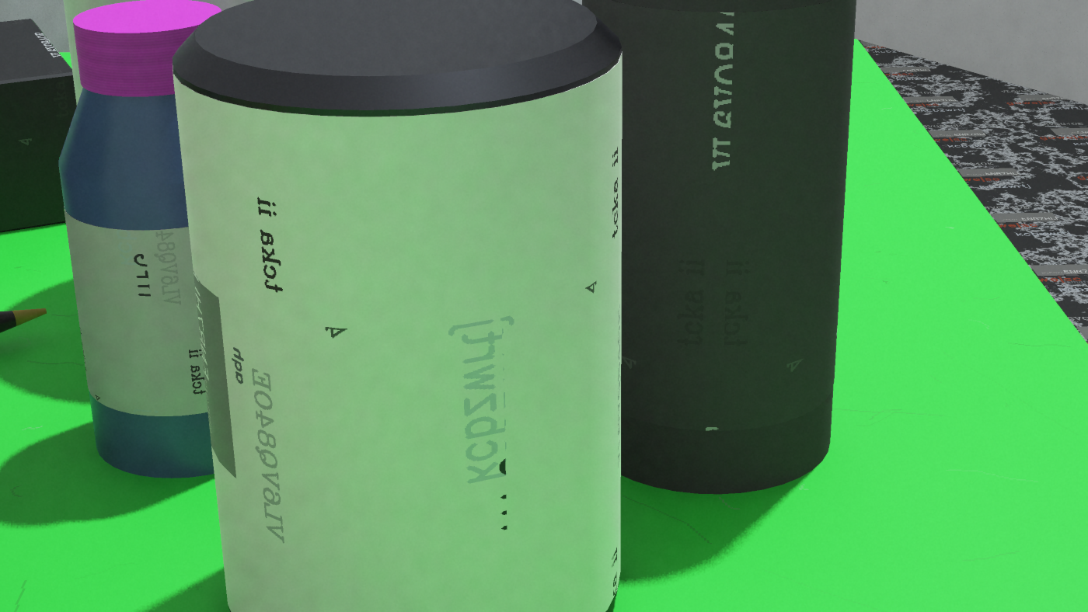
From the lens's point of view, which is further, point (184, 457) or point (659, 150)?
point (184, 457)

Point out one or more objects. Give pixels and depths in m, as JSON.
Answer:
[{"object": "can", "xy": [409, 300], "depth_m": 0.257}]

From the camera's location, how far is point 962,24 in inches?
161.81

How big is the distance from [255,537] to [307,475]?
0.068 ft

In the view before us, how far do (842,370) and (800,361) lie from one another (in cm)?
6.4

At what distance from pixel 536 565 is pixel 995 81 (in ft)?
12.947

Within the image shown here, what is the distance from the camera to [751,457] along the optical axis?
351mm

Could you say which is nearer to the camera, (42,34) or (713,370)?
(713,370)

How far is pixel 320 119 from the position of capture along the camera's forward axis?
0.247 meters

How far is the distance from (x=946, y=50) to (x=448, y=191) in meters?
4.099

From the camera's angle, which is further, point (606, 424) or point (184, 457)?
point (184, 457)

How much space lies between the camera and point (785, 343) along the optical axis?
0.344 m

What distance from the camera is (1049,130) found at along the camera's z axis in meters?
3.669

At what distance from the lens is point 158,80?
1.104ft

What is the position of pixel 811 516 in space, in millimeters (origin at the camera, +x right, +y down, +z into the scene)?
(55, 43, 345)

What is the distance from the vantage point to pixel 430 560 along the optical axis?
0.902 ft

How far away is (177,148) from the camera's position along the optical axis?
339 mm

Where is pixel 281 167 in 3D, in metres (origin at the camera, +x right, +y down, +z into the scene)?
(-0.039, -0.021, 0.252)
